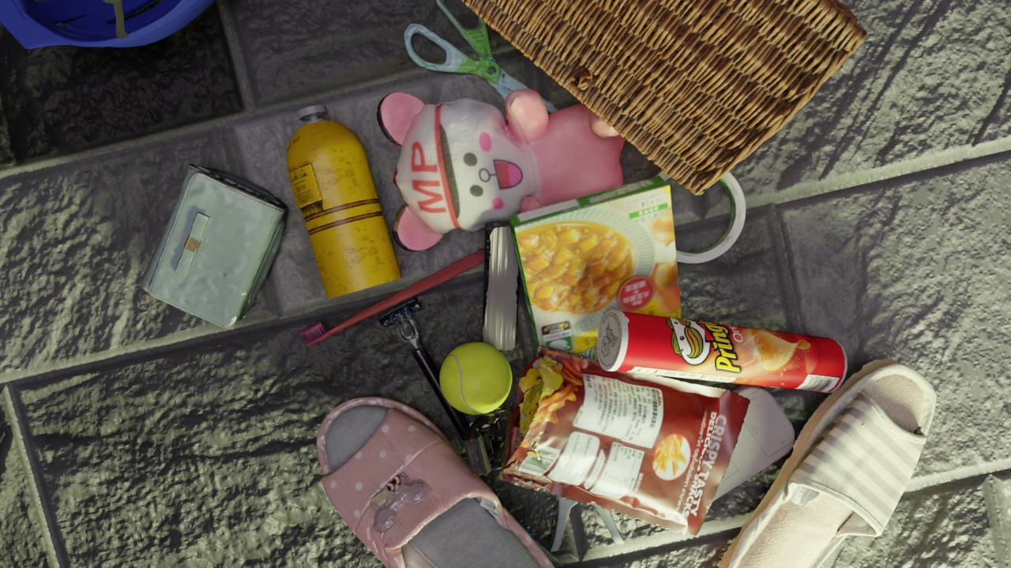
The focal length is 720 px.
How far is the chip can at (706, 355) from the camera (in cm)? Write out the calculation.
Edges: (597, 338), (846, 371)
Actual span across the line of sight ≈ 21.7 cm
Span in pixels = √((846 - 597)² + (371 - 338)²) = 251 px
Depth = focal length × actual span / span in pixels = 720 × 21.7 / 251 = 62.2 cm
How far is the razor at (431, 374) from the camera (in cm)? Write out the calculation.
Edges: (381, 313), (467, 435)
Actual span across the line of sight ≈ 13.9 cm
Span in pixels = √((467 - 381)² + (435 - 313)²) = 149 px
Depth = focal length × actual span / span in pixels = 720 × 13.9 / 149 = 67.2 cm
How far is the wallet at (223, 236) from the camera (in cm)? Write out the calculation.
Edges: (246, 181), (190, 315)
Actual span across the line of sight ≈ 13.2 cm
Span in pixels = √((246 - 190)² + (315 - 181)²) = 145 px
Depth = focal length × actual span / span in pixels = 720 × 13.2 / 145 = 65.5 cm
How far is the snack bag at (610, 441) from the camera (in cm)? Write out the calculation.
Edges: (515, 403), (729, 464)
Actual span across the line of sight ≈ 19.4 cm
Span in pixels = √((729 - 515)² + (464 - 403)²) = 223 px
Depth = focal length × actual span / span in pixels = 720 × 19.4 / 223 = 62.6 cm
